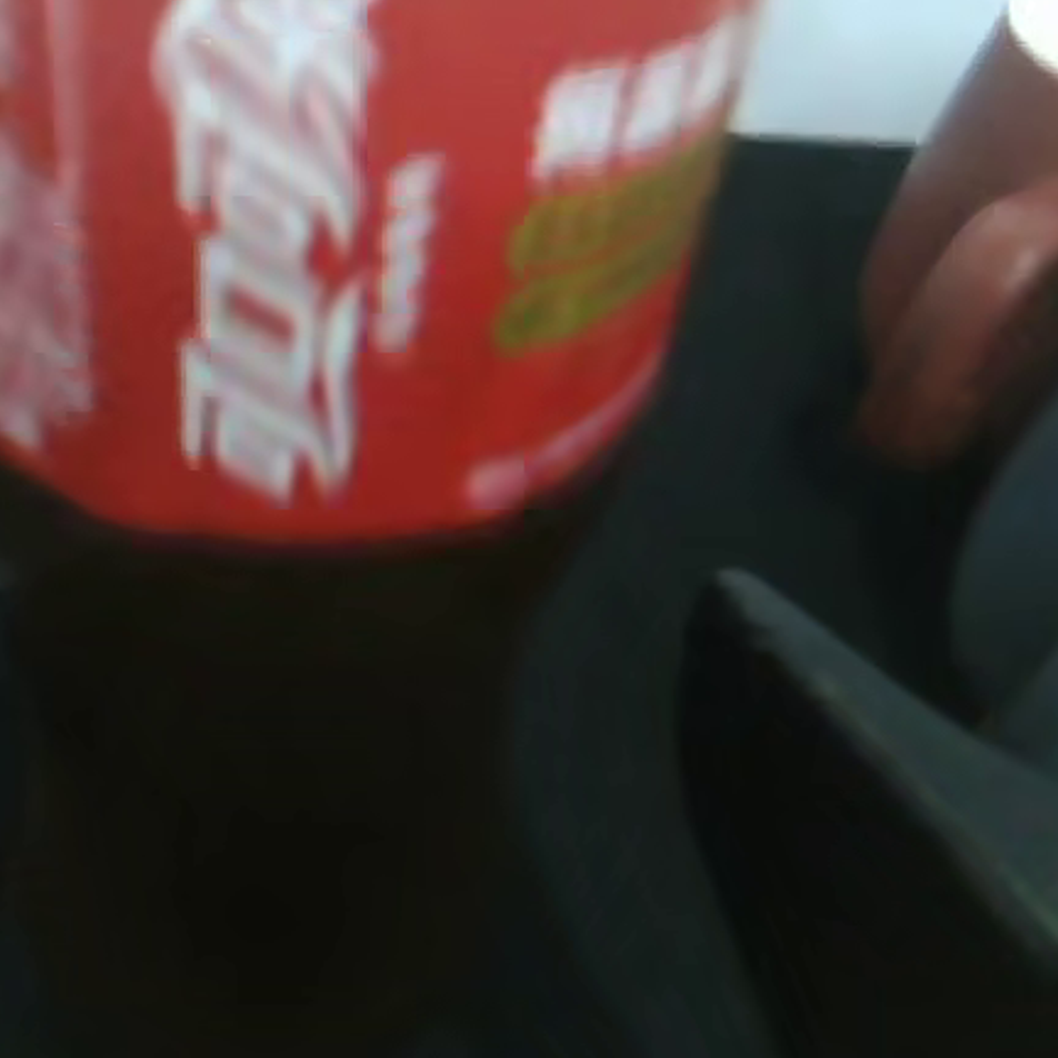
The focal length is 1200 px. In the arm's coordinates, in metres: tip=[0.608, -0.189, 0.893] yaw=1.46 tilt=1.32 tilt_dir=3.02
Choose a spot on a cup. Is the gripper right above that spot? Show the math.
Cup: pixel (1012, 251)
Spot straight below the gripper: (324, 979)
Gap right in the picture ≈ 0.114 m
Gap up in the picture ≈ 0.100 m
Picture right, in the arm's axes = (cos(yaw), sin(yaw)) = (cos(1.46), sin(1.46)) = (0.111, 0.994)
Picture up, in the arm's axes = (-sin(yaw), cos(yaw)) = (-0.994, 0.111)
Move = gap right × picture right + gap up × picture up = 0.114 × (0.111, 0.994) + 0.100 × (-0.994, 0.111) = (-0.087, 0.124) m
Goal = tip + move = (0.608, -0.189) + (-0.087, 0.124) = (0.521, -0.065) m
Length of the move = √((-0.087)² + 0.124²) = 0.151 m
Lined up (within 0.02 m)? 0.151 ≥ 0.02, so no
